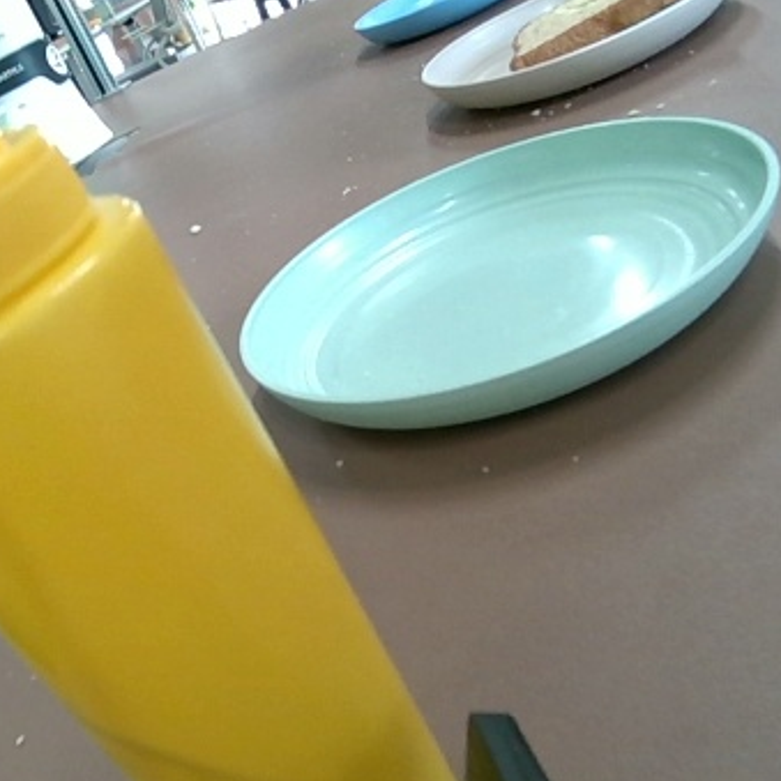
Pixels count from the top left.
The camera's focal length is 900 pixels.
the yellow squeeze bottle located at x=56, y=427 vs the mint-green plate located at x=533, y=266 gripper proximity ... the yellow squeeze bottle
